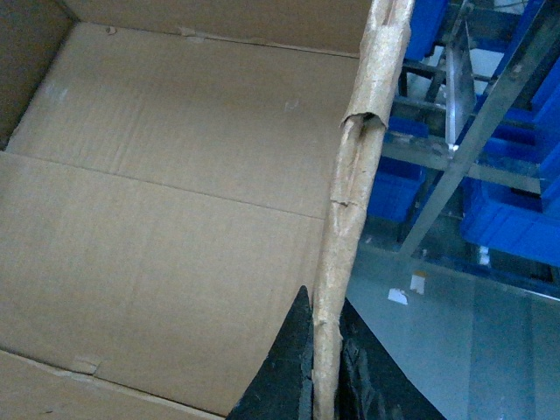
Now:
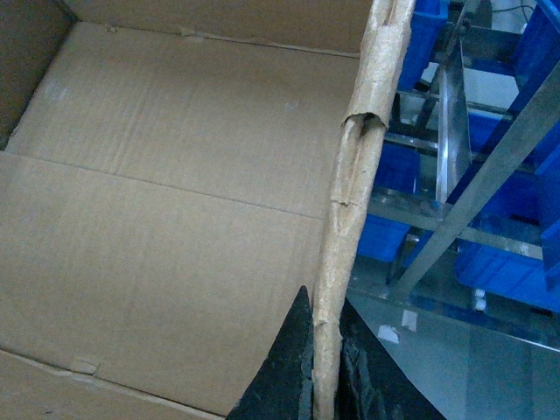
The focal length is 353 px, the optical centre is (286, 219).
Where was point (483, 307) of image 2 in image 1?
[487, 262]
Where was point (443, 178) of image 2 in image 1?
[451, 131]
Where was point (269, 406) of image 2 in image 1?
on the gripper
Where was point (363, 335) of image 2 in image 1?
on the gripper
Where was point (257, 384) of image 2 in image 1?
on the gripper
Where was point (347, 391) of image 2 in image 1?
on the gripper
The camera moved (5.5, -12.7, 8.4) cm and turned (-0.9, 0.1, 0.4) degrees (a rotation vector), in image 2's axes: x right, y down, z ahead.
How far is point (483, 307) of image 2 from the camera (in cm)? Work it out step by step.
In image 1: (487, 262)
Lens distortion: small
Without the rotation = (487, 262) rotated by (0.9, -0.1, -0.4) degrees = (486, 255)
Shift in y = 255 − 307 = -52 px
Pixels from centre = 255 − 219 = 36 px
Depth = (focal length × move down − pixels from centre × move ahead) / shift = (353 × (-12.7) − 36 × 8.4) / (-52) = (-4483.1 − 302.4) / (-52) = -4785.5 / (-52) = 92.0 cm
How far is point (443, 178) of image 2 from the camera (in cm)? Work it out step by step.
In image 1: (451, 131)
Lens distortion: small
Without the rotation = (451, 131) rotated by (0.9, -0.1, -0.4) degrees = (450, 124)
Shift in y = 124 − 178 = -54 px
Pixels from centre = 124 − 219 = -95 px
Depth = (focal length × move down − pixels from centre × move ahead) / shift = (353 × (-12.7) − (-95) × 8.4) / (-54) = (-4483.1 − (-798)) / (-54) = -3685.1 / (-54) = 68.2 cm
